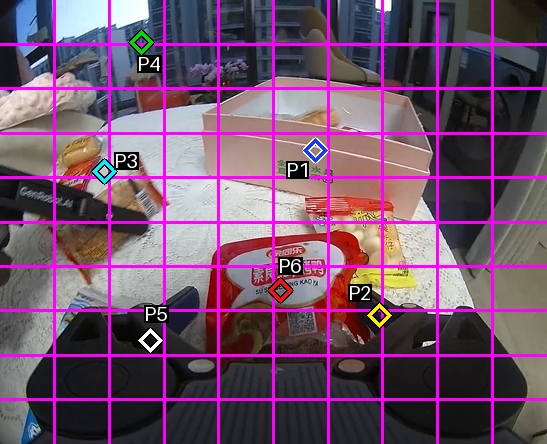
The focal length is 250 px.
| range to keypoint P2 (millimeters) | 96 |
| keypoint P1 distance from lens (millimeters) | 194 |
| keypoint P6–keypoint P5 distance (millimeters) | 70 |
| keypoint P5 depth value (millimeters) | 66 |
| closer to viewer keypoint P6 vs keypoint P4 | keypoint P6 |
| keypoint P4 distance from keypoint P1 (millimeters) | 2548 |
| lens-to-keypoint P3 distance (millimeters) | 278 |
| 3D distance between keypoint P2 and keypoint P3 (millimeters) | 351 |
